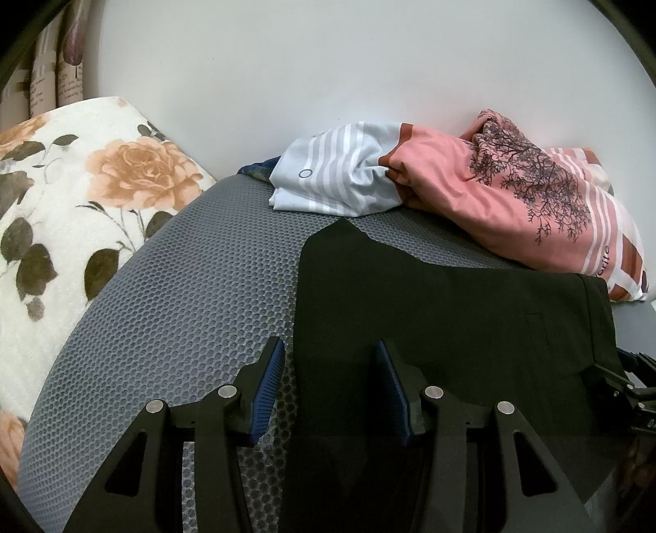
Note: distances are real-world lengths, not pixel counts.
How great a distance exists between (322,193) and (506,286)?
0.552 feet

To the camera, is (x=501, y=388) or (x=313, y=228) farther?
(x=313, y=228)

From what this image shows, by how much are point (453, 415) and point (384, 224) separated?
177mm

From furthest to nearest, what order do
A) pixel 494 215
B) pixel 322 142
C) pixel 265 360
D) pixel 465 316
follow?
pixel 322 142 > pixel 494 215 > pixel 465 316 > pixel 265 360

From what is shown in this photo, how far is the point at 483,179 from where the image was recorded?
0.20 metres

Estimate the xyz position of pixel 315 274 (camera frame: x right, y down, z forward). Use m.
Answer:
(-0.008, 0.000, 0.155)

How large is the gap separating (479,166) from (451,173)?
4.3 centimetres

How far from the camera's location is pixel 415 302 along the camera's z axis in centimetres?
14.1

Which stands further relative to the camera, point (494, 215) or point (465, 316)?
point (494, 215)

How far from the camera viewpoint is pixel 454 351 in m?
0.12

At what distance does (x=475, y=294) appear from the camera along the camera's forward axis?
147 millimetres

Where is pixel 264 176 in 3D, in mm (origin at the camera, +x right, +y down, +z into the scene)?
(-67, -106, 249)

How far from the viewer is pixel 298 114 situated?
27.5cm

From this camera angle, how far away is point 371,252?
17.1 centimetres

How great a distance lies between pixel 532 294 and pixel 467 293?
65 mm

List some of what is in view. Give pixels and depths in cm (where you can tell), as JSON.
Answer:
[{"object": "dark blue cloth", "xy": [258, 169], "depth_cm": 25.3}, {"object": "white pillow", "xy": [61, 204]}]

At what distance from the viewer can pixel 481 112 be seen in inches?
8.55

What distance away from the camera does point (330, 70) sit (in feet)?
0.76
